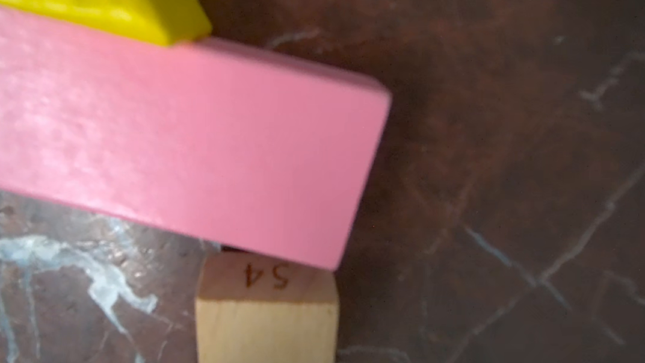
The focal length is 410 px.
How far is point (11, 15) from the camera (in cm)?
5.9
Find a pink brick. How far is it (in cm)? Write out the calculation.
Location: (177, 148)
Edges: (144, 224), (188, 44)
Span in the image = √((188 - 144)² + (224 - 44)²) = 185 px
True span ≈ 2.9 cm
Depth = focal length · true span / span in the image = 410 · 2.9 / 185 = 6.4 cm
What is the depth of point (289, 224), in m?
0.067
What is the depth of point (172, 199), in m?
0.067
